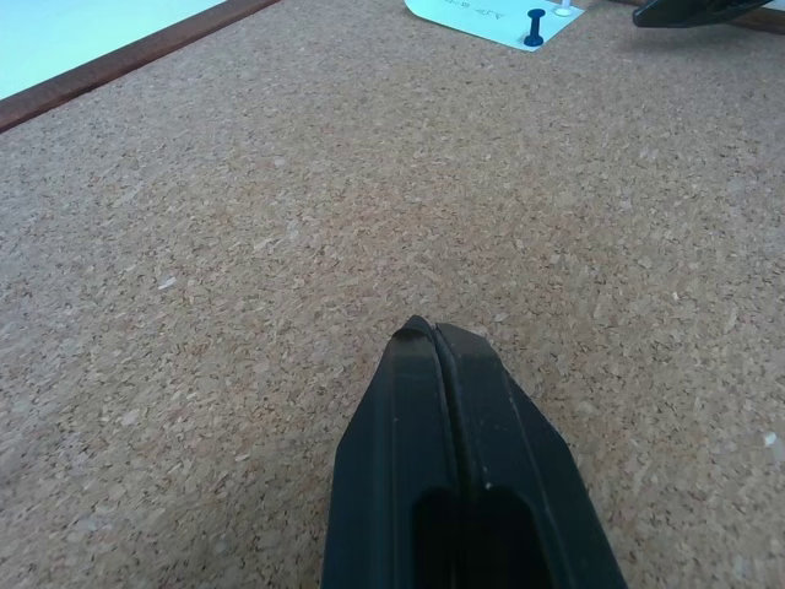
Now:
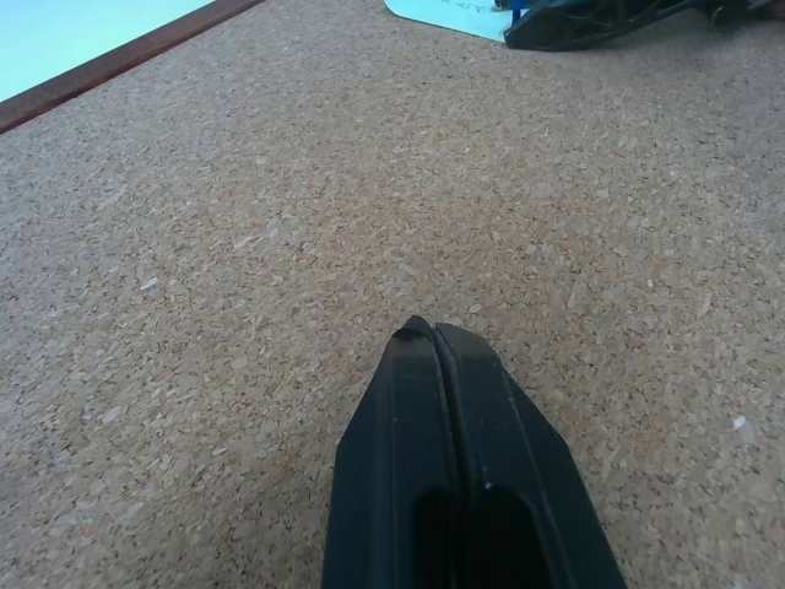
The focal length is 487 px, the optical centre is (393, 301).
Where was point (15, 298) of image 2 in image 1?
[29, 295]
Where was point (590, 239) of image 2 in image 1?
[614, 250]
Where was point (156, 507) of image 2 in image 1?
[178, 514]
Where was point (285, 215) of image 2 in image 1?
[305, 217]
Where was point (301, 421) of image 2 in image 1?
[325, 428]
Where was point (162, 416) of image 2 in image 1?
[183, 420]
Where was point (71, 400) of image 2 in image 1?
[89, 401]
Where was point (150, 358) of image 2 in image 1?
[169, 360]
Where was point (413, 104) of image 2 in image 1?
[433, 109]
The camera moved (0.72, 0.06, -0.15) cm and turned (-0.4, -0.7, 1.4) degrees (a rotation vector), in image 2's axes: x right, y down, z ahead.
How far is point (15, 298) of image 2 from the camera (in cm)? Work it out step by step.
Match in image 1: (29, 295)
Lens distortion: too large to triangulate
Depth ≈ 12.4 cm
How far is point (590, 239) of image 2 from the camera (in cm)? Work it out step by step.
Match in image 1: (614, 250)
Lens distortion: small
Without the rotation = (614, 250) rotated by (0.4, 0.7, -1.4) degrees = (620, 241)
Shift in x = 620 - 590 = 30 px
Pixels from centre = 620 - 393 = 227 px
Depth = (focal length · move right - pixels from centre · move ahead) / shift = (487 · 0.72 - 227 · (-0.15)) / 30 = (350.64 - (-34.05)) / 30 = 384.69 / 30 = 12.8 cm
